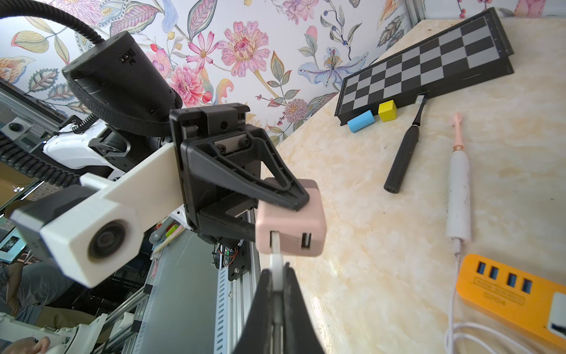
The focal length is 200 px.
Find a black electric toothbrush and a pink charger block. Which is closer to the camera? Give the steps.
Black electric toothbrush: pixel (405, 150), depth ≈ 36.0 cm
Pink charger block: pixel (301, 226), depth ≈ 10.4 cm
Comparison: 10.4 < 36.0
Closer: pink charger block
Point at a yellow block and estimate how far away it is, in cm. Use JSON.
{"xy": [388, 108], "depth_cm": 43.2}
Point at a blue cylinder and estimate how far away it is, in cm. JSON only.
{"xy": [364, 119], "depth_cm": 47.0}
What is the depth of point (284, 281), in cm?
8.3
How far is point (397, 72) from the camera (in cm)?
46.4
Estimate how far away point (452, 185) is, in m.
0.28
